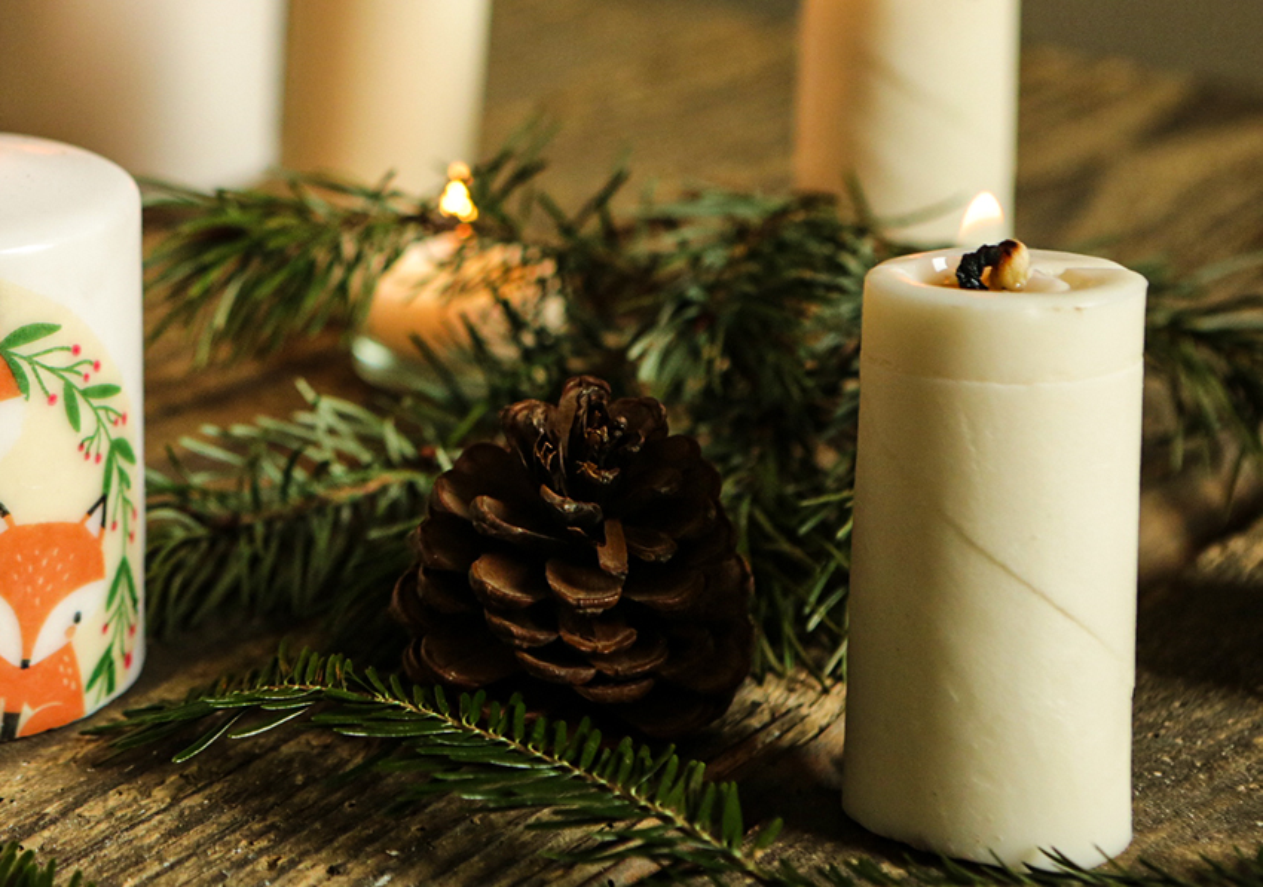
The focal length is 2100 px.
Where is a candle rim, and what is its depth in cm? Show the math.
Location: (1046, 262)
Edges: (871, 277), (1141, 280)
Size in pixels = sqrt((1141 - 871)^2 + (280 - 277)^2) = 270 px
True size: about 4.9 cm
Distance from the camera = focal length * true size / size in pixels = 2100 * 4.9 / 270 = 38.1 cm
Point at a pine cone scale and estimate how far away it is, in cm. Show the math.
Location: (583, 586)
Edges: (544, 569), (617, 599)
Size in pixels = sqrt((617 - 544)^2 + (599 - 569)^2) = 79 px
True size: about 1.5 cm
Distance from the camera = focal length * true size / size in pixels = 2100 * 1.5 / 79 = 39.9 cm
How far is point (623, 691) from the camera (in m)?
0.405
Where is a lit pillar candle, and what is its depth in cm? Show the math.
Location: (994, 562)
Edges: (990, 860), (1030, 254)
Size in pixels = sqrt((1030 - 990)^2 + (860 - 254)^2) = 607 px
True size: about 11.0 cm
Distance from the camera = focal length * true size / size in pixels = 2100 * 11.0 / 607 = 38.1 cm
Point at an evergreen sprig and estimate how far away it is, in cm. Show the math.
Location: (485, 758)
Edges: (98, 728), (776, 829)
Size in pixels = sqrt((776 - 98)^2 + (829 - 728)^2) = 685 px
True size: about 12.8 cm
Distance from the camera = focal length * true size / size in pixels = 2100 * 12.8 / 685 = 39.2 cm
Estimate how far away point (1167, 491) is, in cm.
54.5
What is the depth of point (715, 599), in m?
0.416
